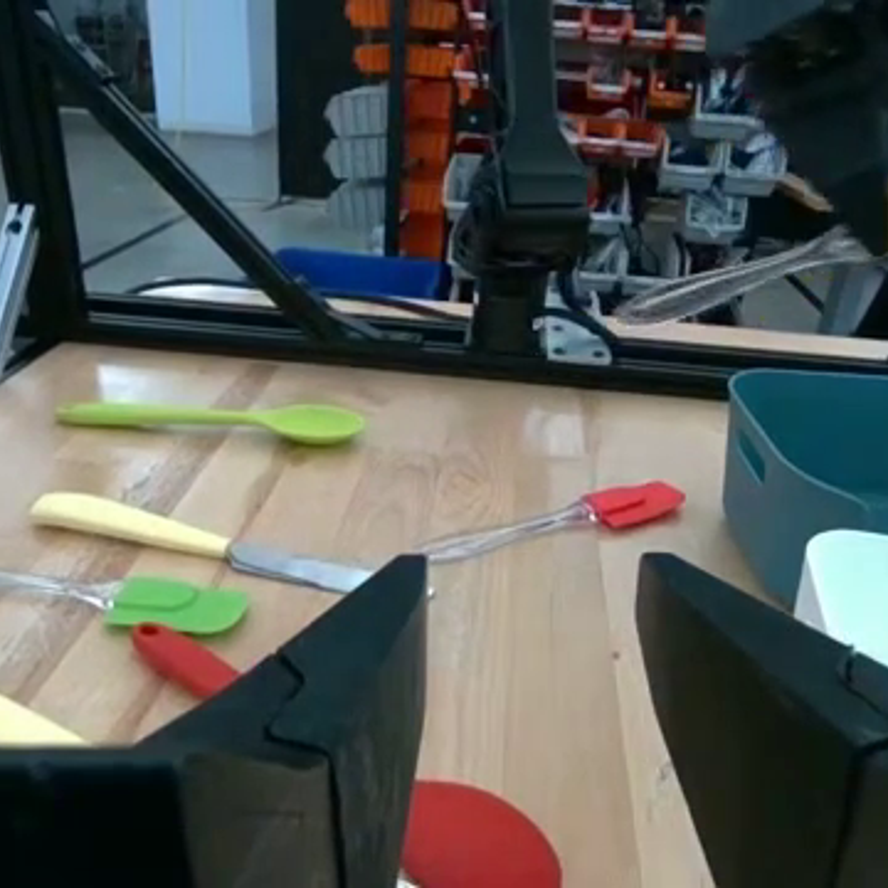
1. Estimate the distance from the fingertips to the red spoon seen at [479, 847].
7.8 in.
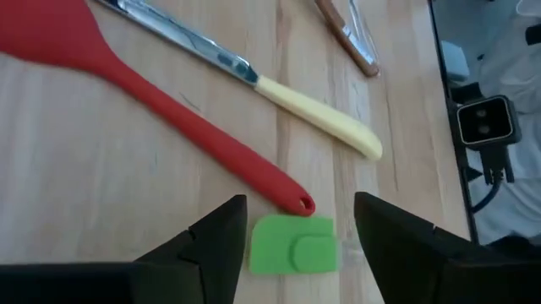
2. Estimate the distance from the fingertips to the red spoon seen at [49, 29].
4.9 in.
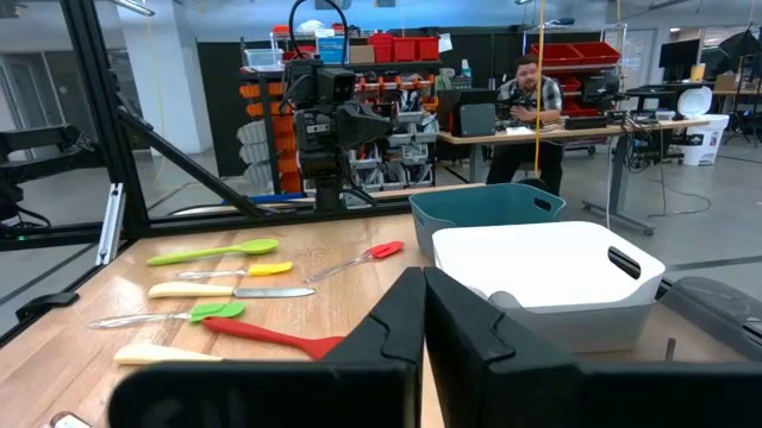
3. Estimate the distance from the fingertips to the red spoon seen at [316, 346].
12.3 in.
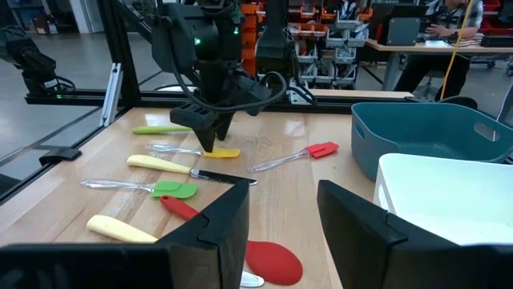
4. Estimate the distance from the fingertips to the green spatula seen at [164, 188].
11.7 in.
